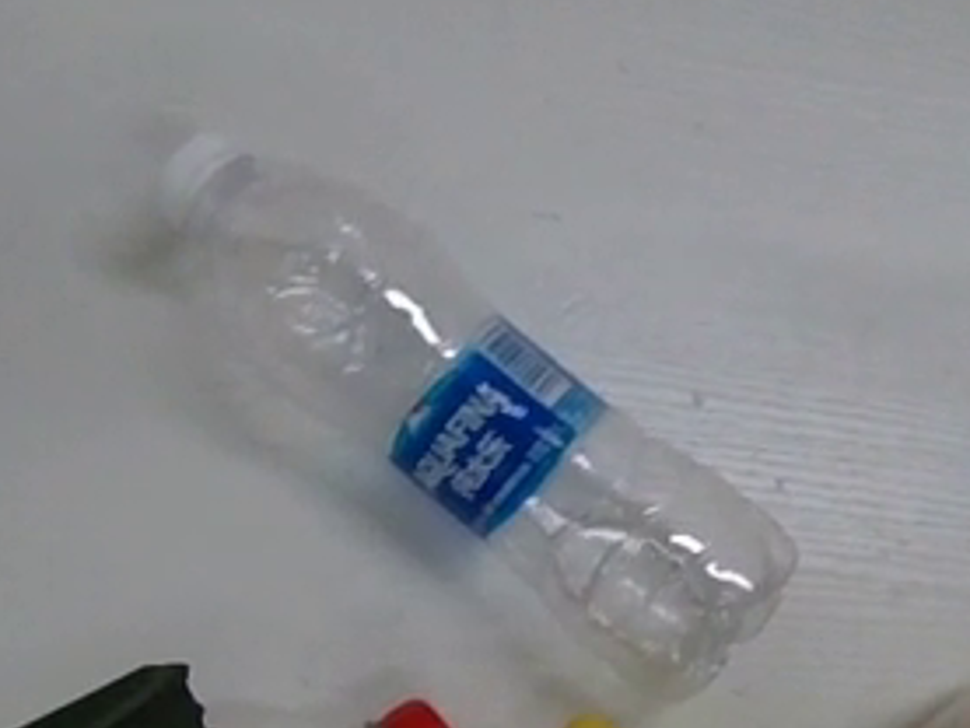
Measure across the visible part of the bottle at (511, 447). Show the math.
Real size ≈ 22.4 cm
Opposite edges: (160, 183), (753, 629)
Size in pixels = √((753 - 160)² + (629 - 183)²) = 742 px
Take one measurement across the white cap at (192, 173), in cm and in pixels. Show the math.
Real size ≈ 2.9 cm
Opposite edges: (162, 211), (221, 138)
Size in pixels = √((221 - 162)² + (211 - 138)²) = 94 px
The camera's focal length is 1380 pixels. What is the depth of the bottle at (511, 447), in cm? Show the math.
Distance = focal length · real size / size in pixels = 1380 · 22.4 / 742 = 41.7 cm
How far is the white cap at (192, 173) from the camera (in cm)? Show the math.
Distance = focal length · real size / size in pixels = 1380 · 2.9 / 94 = 42.6 cm
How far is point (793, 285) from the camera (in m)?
0.496
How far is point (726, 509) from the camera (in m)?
0.429
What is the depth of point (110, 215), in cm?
44.2
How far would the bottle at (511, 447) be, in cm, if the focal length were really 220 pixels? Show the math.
Distance = focal length · real size / size in pixels = 220 · 22.4 / 742 = 6.6 cm
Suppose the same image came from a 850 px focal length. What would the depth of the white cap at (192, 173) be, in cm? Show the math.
Distance = focal length · real size / size in pixels = 850 · 2.9 / 94 = 26.2 cm
